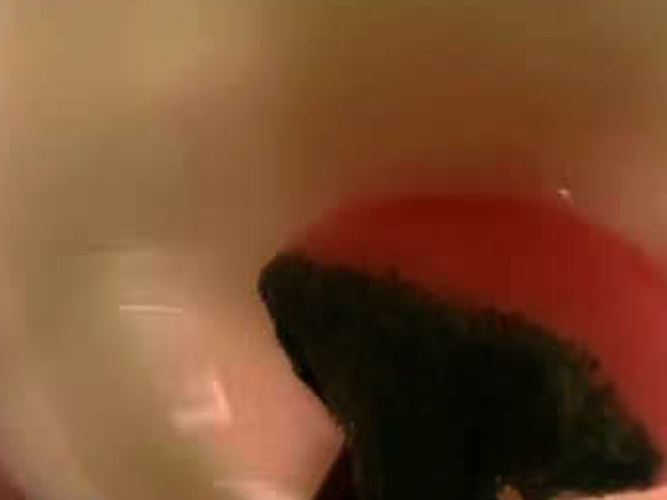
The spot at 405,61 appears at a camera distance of 71 mm.
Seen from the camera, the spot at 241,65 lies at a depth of 76 mm.
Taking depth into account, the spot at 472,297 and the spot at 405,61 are 30 mm apart.
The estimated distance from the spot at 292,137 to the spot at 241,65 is 10 mm.
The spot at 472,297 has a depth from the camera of 80 mm.
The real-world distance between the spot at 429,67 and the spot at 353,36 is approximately 9 mm.
